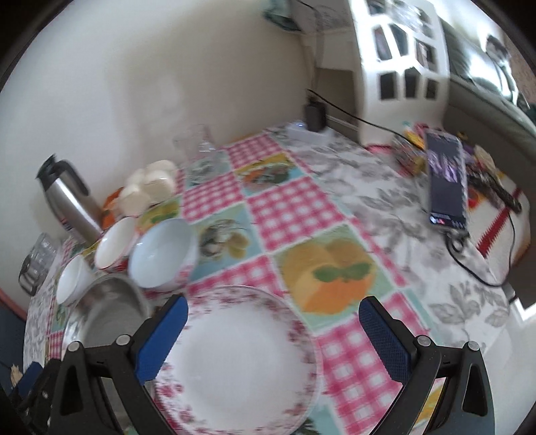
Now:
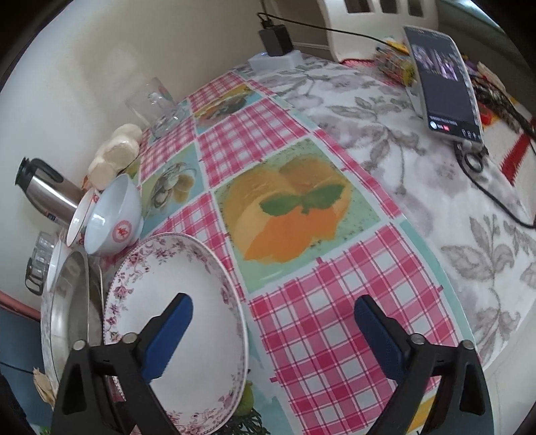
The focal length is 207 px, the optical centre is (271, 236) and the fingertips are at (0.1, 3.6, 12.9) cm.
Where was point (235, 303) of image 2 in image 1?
[307, 341]
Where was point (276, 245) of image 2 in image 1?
[326, 302]
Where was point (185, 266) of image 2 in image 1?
[250, 313]
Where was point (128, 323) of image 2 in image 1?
[179, 353]
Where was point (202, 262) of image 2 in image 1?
[271, 312]
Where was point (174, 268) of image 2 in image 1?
[238, 313]
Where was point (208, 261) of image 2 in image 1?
[281, 311]
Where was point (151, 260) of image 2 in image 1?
[214, 304]
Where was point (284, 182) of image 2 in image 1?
[329, 257]
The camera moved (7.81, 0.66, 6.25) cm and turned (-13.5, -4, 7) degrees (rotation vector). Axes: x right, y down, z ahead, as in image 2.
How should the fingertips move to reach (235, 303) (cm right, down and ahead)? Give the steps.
Same point in image 1: (307, 341)
Lens distortion: too large to triangulate
Depth by eye ≈ 12.3 cm
Right of the camera ≈ -2.3 cm
Down from the camera ≈ 4.2 cm
From the fingertips = (right, down, depth) - fingertips = (-2.3, 4.2, 12.3) - (0.1, 3.6, 12.9) = (-2.4, 0.6, -0.6) cm
Between the fingers? maybe
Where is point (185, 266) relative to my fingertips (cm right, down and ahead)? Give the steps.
Same point in image 1: (250, 313)
Lens distortion: too large to triangulate
Depth by eye ≈ 17.1 cm
Right of the camera ≈ -7.7 cm
Down from the camera ≈ 2.7 cm
From the fingertips = (right, down, depth) - fingertips = (-7.7, 2.7, 17.1) - (0.1, 3.6, 12.9) = (-7.8, -0.9, 4.2) cm
Between the fingers? no
